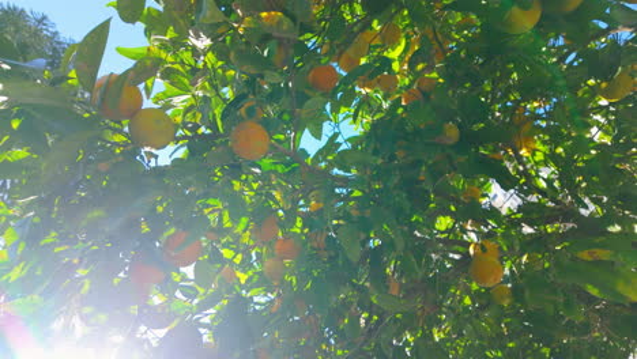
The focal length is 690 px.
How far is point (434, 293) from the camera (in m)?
1.307
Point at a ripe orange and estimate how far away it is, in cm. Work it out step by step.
Pixel: (123, 101)
Opposite edges: (93, 89), (139, 109)
Size in pixels = sqrt((139 - 93)^2 + (109 - 89)^2) = 50 px
Actual size: about 7.4 cm
Distance from the camera = focal length * actual size / size in pixels = 690 * 7.4 / 50 = 102.1 cm
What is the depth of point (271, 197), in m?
1.280
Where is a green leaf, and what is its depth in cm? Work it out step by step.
Pixel: (91, 55)
Opposite edges: (82, 86), (102, 22)
Size in pixels = sqrt((102 - 82)^2 + (86 - 22)^2) = 67 px
Actual size: about 8.5 cm
Distance from the camera = focal length * actual size / size in pixels = 690 * 8.5 / 67 = 87.5 cm
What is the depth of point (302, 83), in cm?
110.7
